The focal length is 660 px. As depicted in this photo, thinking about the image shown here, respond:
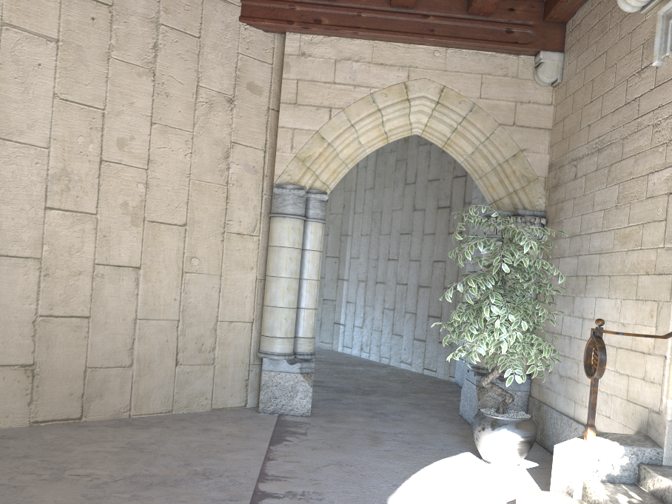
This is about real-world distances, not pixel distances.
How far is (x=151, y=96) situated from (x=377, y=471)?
2.88 meters

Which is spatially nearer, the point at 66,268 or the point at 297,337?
the point at 66,268

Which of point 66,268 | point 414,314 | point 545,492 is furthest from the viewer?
point 414,314

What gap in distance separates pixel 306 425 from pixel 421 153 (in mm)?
4878

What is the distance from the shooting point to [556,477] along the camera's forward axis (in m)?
3.31

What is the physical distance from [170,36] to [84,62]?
67 cm

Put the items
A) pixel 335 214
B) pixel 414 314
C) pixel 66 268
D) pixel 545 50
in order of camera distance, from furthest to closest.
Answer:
pixel 335 214 → pixel 414 314 → pixel 545 50 → pixel 66 268

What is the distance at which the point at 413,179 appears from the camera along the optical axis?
874cm

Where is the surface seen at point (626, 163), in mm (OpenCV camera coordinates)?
(1682, -508, 3831)

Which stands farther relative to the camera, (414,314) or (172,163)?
(414,314)

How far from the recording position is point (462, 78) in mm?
5183

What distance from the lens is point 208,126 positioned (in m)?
4.85

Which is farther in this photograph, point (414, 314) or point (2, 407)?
point (414, 314)

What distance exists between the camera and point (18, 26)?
395 cm

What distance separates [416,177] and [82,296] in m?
5.36

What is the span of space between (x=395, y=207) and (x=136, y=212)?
505 centimetres

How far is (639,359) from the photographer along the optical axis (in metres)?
3.42

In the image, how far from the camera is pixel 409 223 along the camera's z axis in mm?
8711

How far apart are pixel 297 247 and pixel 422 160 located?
3.98m

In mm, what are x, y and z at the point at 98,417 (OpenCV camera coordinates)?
(-1584, 1098, 4308)

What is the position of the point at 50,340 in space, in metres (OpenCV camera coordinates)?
(-1.79, 0.55, 4.09)

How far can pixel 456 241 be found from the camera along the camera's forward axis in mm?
7861

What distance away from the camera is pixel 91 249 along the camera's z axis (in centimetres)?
427
